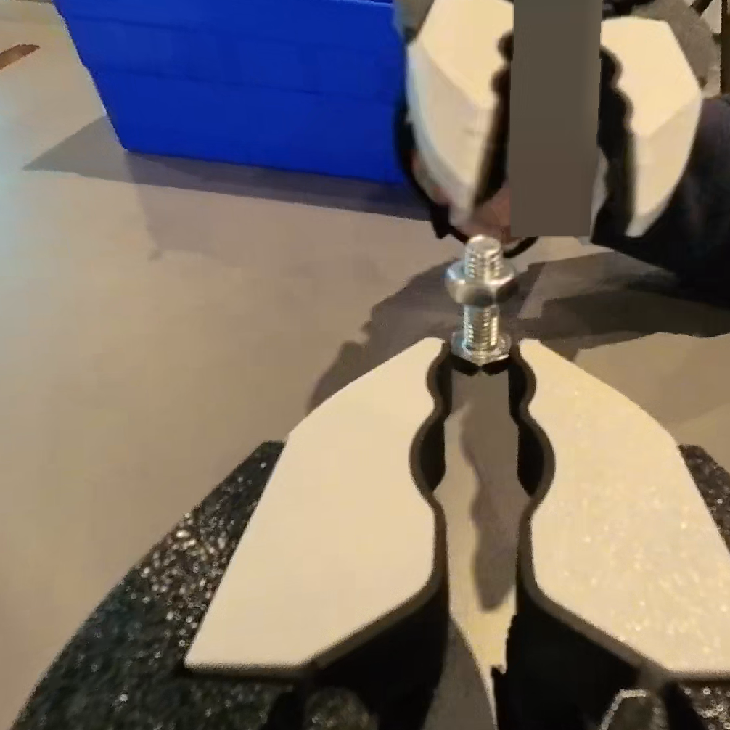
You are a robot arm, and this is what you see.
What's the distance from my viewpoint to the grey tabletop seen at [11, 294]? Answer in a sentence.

In this image, the depth of the grey tabletop seen at [11, 294] is roughly 307 millimeters.

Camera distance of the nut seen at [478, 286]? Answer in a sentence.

The camera is separated from the nut seen at [478, 286] by 113 millimeters.

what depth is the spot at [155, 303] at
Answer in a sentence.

The camera is separated from the spot at [155, 303] by 299 millimeters.

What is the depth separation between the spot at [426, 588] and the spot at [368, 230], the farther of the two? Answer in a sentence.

Relative to the camera, the spot at [368, 230] is deeper than the spot at [426, 588] by 281 millimeters.

